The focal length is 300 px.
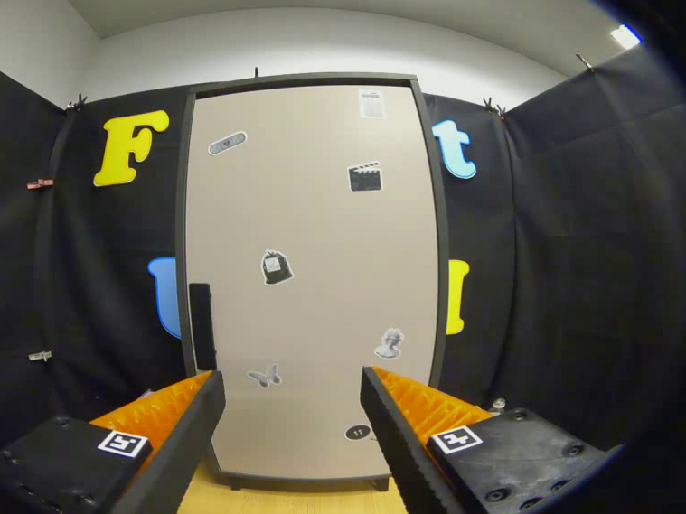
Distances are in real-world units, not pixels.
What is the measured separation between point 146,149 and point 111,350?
0.779 meters

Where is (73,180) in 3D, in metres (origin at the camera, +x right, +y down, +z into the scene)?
(-0.919, -0.307, 0.677)

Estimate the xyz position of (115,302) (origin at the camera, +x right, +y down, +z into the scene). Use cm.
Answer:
(-70.2, 17.4, 71.9)

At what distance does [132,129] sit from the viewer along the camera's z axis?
28.56 inches

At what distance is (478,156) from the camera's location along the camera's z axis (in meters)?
0.880

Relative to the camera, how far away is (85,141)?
68.5 cm

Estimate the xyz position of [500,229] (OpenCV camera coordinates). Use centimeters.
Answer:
(53.5, -9.7, 89.8)

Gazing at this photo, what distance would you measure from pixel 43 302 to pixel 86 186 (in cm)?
50.3

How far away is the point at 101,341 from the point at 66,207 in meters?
0.548

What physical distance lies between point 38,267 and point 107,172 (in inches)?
18.63

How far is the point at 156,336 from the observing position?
75.3 cm

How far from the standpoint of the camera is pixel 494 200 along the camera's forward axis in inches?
35.22

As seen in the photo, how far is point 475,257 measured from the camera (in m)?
0.881

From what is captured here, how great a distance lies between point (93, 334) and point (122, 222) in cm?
45.4

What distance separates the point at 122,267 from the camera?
28.81 inches

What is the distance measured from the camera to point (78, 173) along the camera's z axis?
26.85 inches

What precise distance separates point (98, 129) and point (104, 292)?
2.241 ft

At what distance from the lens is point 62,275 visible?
664 mm
